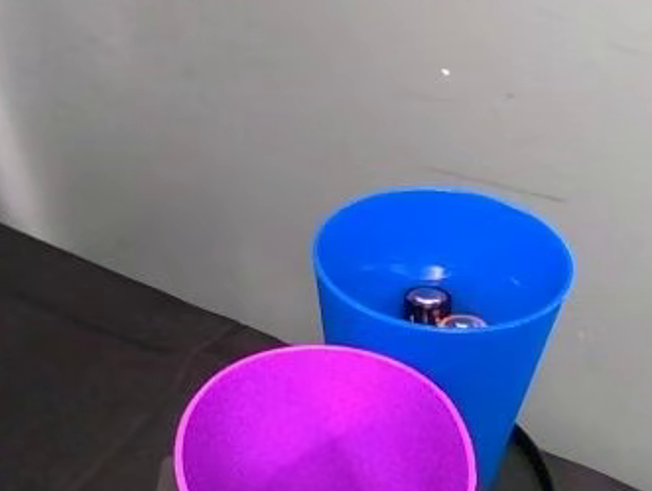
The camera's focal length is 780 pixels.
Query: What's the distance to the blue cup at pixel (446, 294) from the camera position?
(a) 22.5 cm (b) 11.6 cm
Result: a
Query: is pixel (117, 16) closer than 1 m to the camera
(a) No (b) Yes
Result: b
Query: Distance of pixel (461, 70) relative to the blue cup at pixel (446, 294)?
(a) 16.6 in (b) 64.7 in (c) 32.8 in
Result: a
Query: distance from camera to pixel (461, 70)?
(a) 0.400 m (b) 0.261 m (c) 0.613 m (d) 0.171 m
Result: c
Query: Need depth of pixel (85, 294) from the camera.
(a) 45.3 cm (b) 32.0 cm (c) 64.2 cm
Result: a
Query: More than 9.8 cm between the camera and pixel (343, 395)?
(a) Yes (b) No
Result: a
